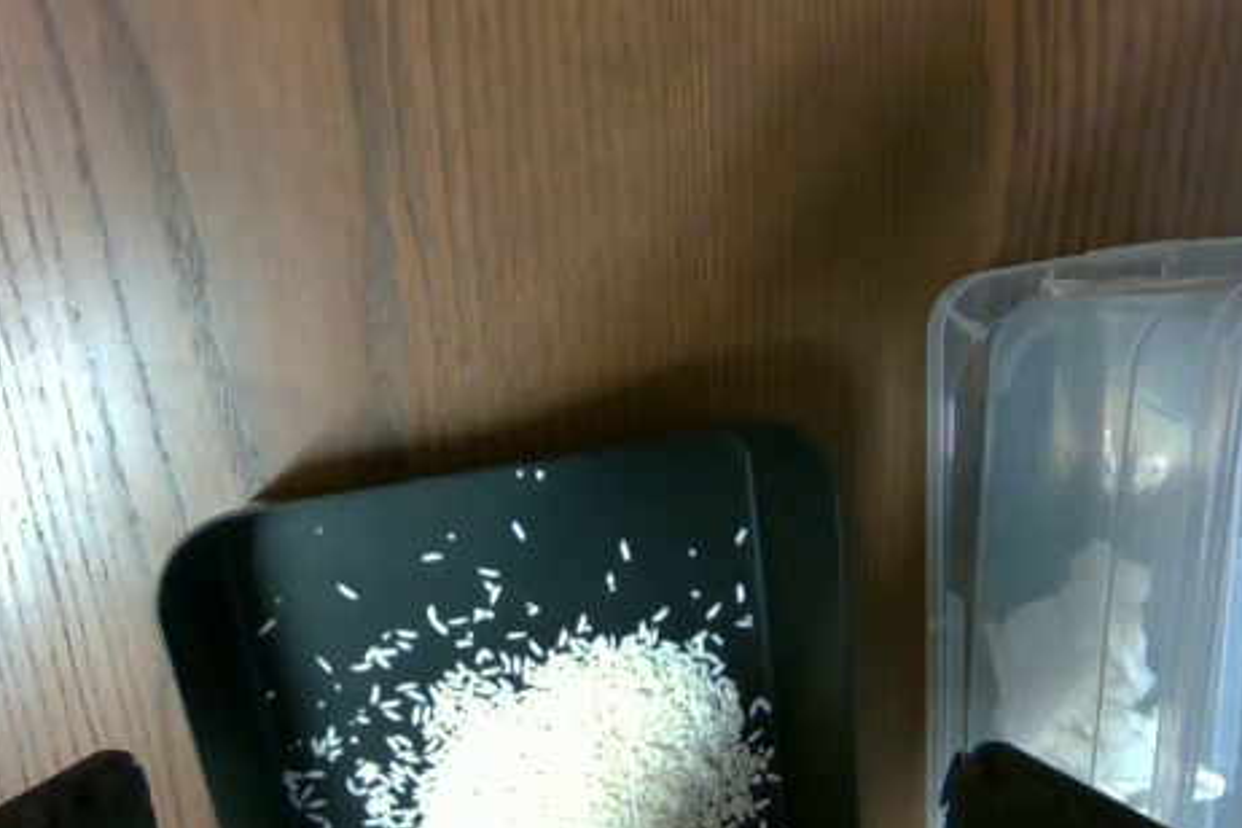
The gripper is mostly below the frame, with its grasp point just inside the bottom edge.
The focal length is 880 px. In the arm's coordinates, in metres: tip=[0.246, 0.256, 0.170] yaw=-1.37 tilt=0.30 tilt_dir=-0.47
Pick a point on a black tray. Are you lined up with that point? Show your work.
Black tray: at (665, 495)
Going straight down, the gripper lands at: (433, 464)
Error right in the image ≈ 0.073 m
Error up in the image ≈ -0.012 m
Image right, in the arm's axes = (cos(yaw), sin(yaw)) = (cos(-1.37), sin(-1.37)) = (0.199, -0.980)
Image up, in the arm's axes = (-sin(yaw), cos(yaw)) = (0.980, 0.199)
Move = error right · image right + error up · image up = 0.073 · (0.199, -0.980) + (-0.012) · (0.980, 0.199) = (0.003, -0.074) m
New position = tip + move = (0.246, 0.256) + (0.003, -0.074) = (0.249, 0.182) m
Length of the move = √(0.003² + (-0.074)²) = 0.074 m
Lined up (within 0.02 m)? 0.074 ≥ 0.02, so no
